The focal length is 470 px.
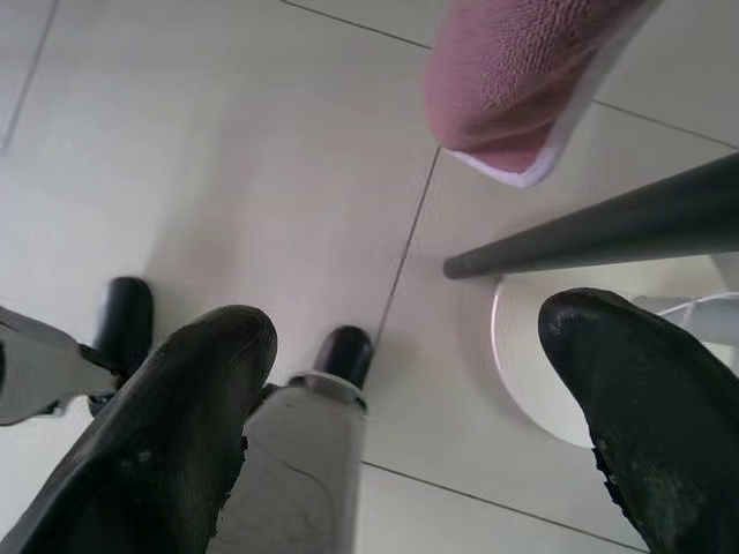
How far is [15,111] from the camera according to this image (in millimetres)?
641

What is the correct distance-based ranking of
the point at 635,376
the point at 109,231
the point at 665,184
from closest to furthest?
1. the point at 635,376
2. the point at 665,184
3. the point at 109,231

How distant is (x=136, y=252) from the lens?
62.8cm

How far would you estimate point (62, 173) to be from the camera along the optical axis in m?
0.635

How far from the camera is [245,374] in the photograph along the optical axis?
85 millimetres

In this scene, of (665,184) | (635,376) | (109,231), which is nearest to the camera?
(635,376)

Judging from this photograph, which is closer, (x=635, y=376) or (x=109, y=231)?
(x=635, y=376)

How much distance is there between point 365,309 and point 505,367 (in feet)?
0.668

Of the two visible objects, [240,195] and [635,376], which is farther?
[240,195]

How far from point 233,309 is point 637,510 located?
78 millimetres

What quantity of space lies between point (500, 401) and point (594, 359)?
23.10 inches

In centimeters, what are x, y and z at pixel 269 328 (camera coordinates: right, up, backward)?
(-2.2, -1.2, -10.1)

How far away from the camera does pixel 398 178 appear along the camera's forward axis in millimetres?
644

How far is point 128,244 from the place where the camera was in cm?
62.8

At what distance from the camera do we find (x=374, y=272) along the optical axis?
0.634 meters

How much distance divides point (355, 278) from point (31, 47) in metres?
0.558

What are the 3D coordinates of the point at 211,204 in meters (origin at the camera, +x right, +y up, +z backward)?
(-0.216, 0.092, -0.636)

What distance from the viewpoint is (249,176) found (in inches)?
25.23

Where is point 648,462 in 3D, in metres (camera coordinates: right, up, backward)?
(0.042, -0.028, -0.068)

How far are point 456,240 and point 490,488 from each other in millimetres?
341

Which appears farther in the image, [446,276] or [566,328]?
[446,276]

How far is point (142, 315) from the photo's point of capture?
616 mm
